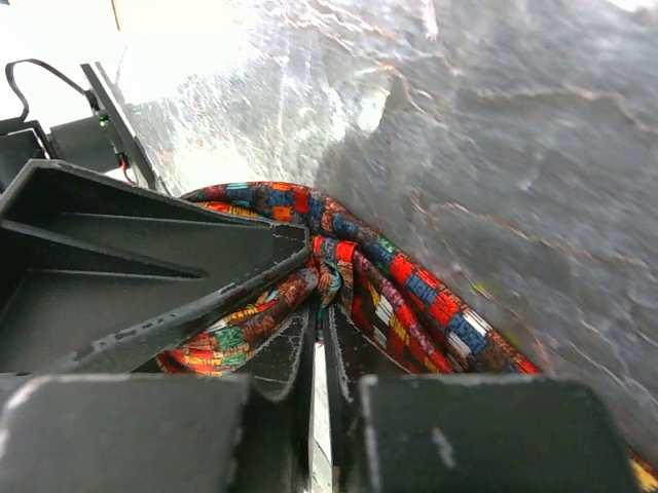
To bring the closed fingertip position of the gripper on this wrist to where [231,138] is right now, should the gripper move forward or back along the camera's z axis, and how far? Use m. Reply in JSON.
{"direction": "forward", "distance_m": 0.029}

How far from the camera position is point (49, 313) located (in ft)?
0.32

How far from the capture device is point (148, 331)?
0.10 metres

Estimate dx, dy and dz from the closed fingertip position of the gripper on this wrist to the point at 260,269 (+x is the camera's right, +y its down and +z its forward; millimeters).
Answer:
(-18, -14, -31)

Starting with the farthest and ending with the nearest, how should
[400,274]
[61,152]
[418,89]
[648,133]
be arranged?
[61,152] → [400,274] → [418,89] → [648,133]

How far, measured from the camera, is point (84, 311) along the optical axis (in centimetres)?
10.1

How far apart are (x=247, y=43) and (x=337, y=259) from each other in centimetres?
7.7

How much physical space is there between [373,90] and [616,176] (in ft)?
0.17

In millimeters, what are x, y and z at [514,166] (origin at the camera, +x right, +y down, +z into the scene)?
(33, -14, 70)

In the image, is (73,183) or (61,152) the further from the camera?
(61,152)

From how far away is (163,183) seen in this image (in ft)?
1.24

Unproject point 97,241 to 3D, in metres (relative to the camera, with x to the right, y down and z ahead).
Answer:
(-0.065, -0.002, 0.114)

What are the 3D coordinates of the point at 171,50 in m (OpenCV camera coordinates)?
(-0.077, -0.097, 0.197)

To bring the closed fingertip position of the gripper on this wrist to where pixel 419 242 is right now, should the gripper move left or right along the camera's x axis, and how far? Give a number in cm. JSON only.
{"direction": "right", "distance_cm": 2.5}

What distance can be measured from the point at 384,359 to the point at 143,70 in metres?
0.26

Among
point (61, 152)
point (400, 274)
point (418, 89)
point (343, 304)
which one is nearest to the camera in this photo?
point (418, 89)

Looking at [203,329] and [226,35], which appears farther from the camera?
[226,35]

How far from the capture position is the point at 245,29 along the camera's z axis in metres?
0.13

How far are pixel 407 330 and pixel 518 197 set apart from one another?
47mm

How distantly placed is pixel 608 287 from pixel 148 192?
0.11m

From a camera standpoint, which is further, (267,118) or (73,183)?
(267,118)

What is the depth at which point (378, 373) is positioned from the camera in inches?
3.09

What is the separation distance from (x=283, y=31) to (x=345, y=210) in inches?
2.09

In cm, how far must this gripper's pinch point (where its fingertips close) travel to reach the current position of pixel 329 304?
2.2

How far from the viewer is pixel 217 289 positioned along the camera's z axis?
111 millimetres

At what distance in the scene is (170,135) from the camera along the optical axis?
0.28 meters

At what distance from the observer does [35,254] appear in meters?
0.10
